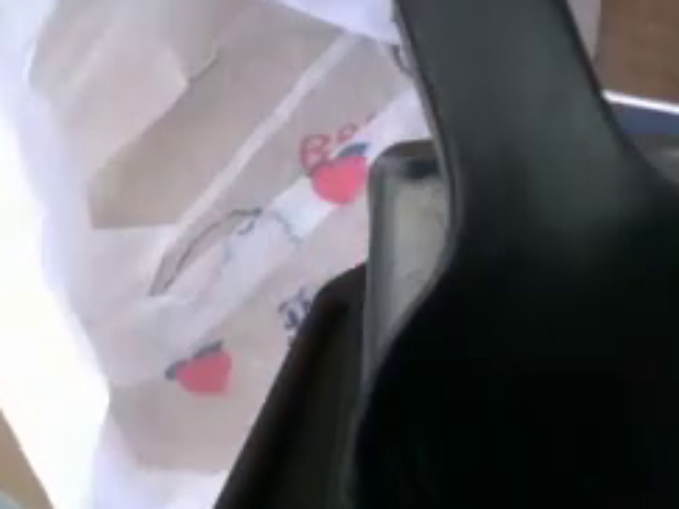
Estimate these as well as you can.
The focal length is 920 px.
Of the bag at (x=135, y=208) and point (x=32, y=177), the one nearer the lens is point (x=32, y=177).
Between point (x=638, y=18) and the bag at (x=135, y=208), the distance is 0.249 metres.
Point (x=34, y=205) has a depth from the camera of 0.344 metres.
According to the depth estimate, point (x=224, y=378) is 0.407 metres from the camera.
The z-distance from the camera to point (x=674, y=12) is 0.363 metres.
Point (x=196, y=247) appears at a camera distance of 0.439 metres.
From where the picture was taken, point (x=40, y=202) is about 0.346 metres away.
